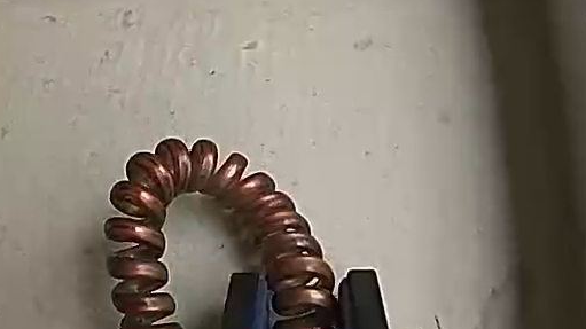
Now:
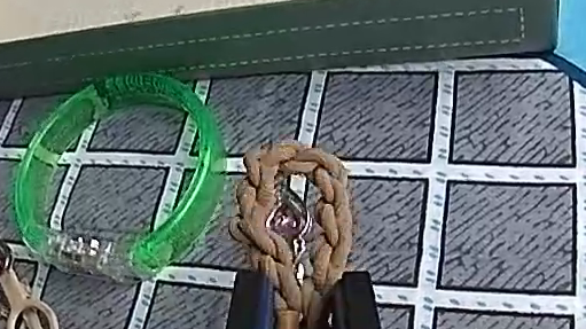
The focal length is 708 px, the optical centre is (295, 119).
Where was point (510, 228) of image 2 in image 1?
out of view
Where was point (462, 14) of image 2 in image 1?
out of view
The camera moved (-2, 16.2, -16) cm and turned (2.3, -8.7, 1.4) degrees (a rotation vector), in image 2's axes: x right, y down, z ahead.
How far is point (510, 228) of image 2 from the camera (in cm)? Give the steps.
Match in image 1: out of view, so can't triangulate
Depth ≈ 18.7 cm
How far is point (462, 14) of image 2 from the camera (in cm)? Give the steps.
Match in image 1: out of view, so can't triangulate
Depth ≈ 20.3 cm
